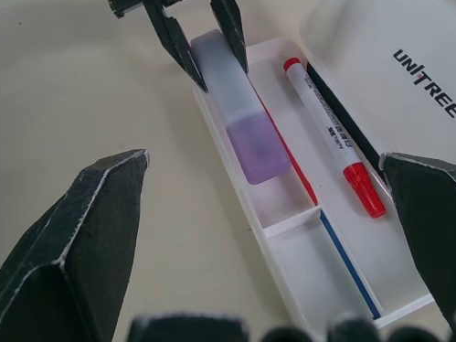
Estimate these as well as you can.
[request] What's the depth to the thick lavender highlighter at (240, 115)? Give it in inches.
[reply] 8 inches.
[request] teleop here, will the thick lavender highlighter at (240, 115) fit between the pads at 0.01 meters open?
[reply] Nope.
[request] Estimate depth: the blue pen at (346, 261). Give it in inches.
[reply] 7 inches.
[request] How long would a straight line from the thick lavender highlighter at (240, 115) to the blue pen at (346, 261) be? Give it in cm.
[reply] 10 centimeters.
